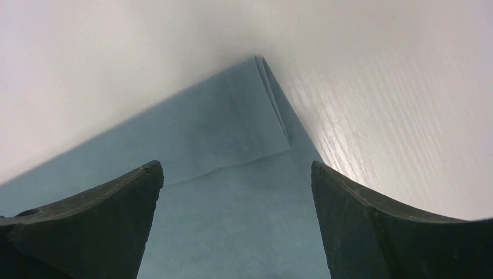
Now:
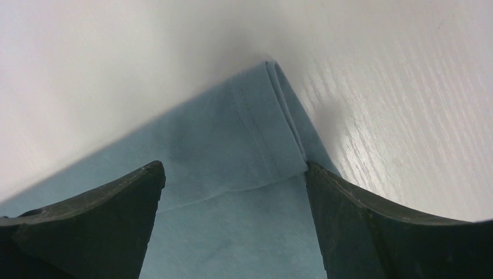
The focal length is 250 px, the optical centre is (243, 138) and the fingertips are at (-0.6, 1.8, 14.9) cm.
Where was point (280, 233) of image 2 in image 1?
[266, 204]
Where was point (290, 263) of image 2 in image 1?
[274, 231]
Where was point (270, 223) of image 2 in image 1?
[257, 195]
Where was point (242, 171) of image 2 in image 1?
[234, 148]
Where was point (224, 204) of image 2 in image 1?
[217, 178]
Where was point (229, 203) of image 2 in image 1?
[222, 178]
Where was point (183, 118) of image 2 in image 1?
[182, 104]
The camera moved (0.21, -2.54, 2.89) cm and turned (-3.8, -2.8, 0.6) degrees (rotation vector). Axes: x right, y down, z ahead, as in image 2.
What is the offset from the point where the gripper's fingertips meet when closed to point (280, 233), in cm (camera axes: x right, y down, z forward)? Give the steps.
Same point in image 1: (266, 204)
Lens distortion: small
With the camera's turn undone = (266, 204) rotated by (3.8, 2.8, -0.6) degrees = (279, 187)
Disparity in y = 187 - 233 = -46 px
Pixels from centre = 187 - 138 = 49 px
Depth = (focal length · move down - pixels from centre · move ahead) / disparity = (250 · (-2.54) - 49 · 2.89) / (-46) = (-635 - 141.61) / (-46) = -776.61 / (-46) = 16.9 cm
Right of the camera = (x - centre x) · depth / focal length = (280 - 243) · 16.9 / 250 = 2.5 cm
Down from the camera = (y - centre y) · depth / focal length = (233 - 138) · 16.9 / 250 = 6.4 cm
Offset = (right, down, depth) - fingertips = (2.5, 6.4, 16.9) - (-0.6, 1.8, 14.9) = (3.1, 4.6, 2.0) cm
Would closing now pinch that exact spot? no
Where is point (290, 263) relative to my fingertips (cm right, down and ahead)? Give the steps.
Same point in image 1: (274, 231)
Lens distortion: small
With the camera's turn undone = (274, 231) rotated by (3.8, 2.8, -0.6) degrees = (287, 213)
Disparity in y = 213 - 263 = -50 px
Pixels from centre = 213 - 138 = 75 px
Depth = (focal length · move down - pixels from centre · move ahead) / disparity = (250 · (-2.54) - 75 · 2.89) / (-50) = (-635 - 216.75) / (-50) = -851.75 / (-50) = 17.0 cm
Right of the camera = (x - centre x) · depth / focal length = (290 - 243) · 17.0 / 250 = 3.2 cm
Down from the camera = (y - centre y) · depth / focal length = (263 - 138) · 17.0 / 250 = 8.5 cm
Offset = (right, down, depth) - fingertips = (3.2, 8.5, 17.0) - (-0.6, 1.8, 14.9) = (3.8, 6.7, 2.1) cm
Would closing now pinch that exact spot? no
